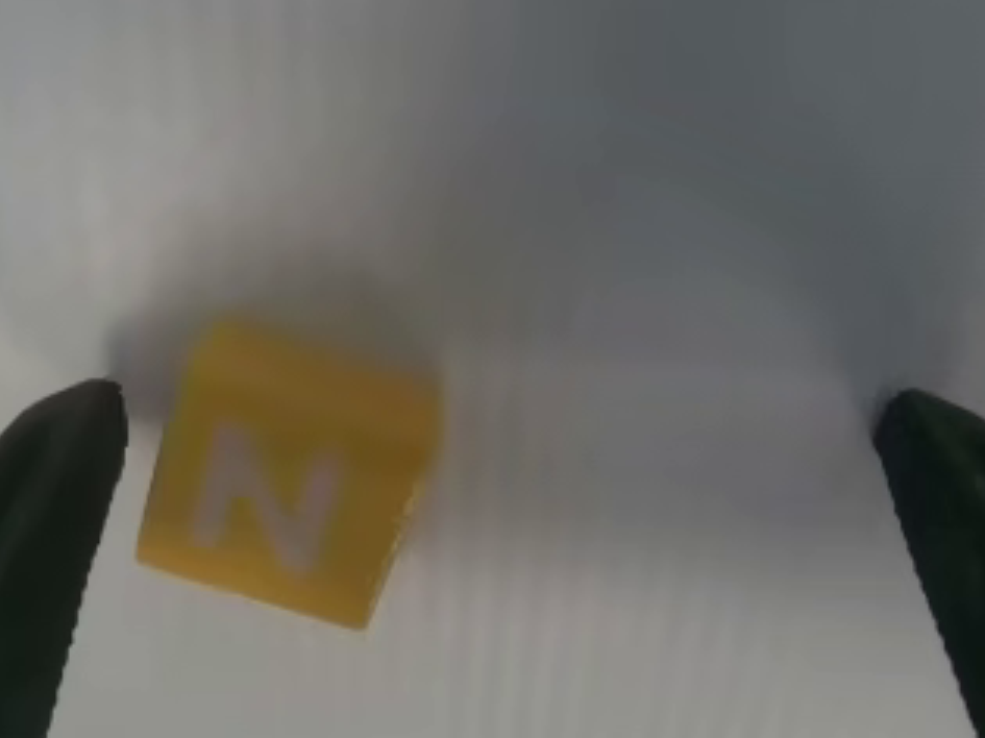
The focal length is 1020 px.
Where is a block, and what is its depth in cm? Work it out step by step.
Position in the image: (304, 426)
Edge pixels: (249, 594), (330, 351)
Size in pixels = √((330 - 249)² + (594 - 351)²) = 256 px
Real size ≈ 3.0 cm
Distance = focal length · real size / size in pixels = 1020 · 3.0 / 256 = 12.0 cm
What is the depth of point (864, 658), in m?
0.14
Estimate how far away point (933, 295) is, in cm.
11.5
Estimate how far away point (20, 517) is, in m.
0.10
